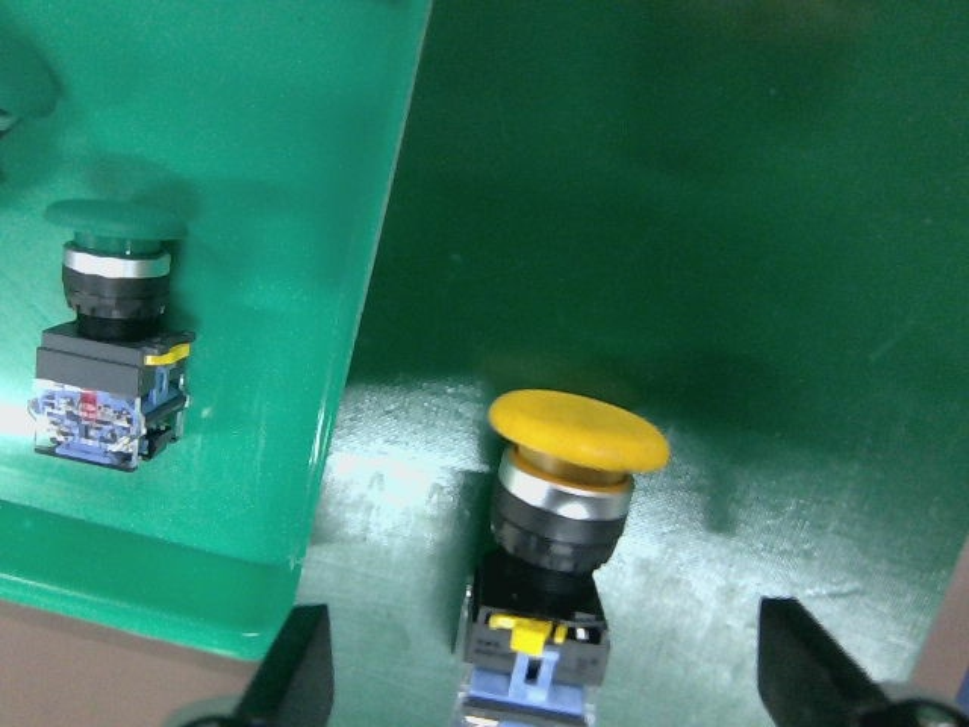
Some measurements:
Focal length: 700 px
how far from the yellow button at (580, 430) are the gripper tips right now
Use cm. Approximately 4.6 cm
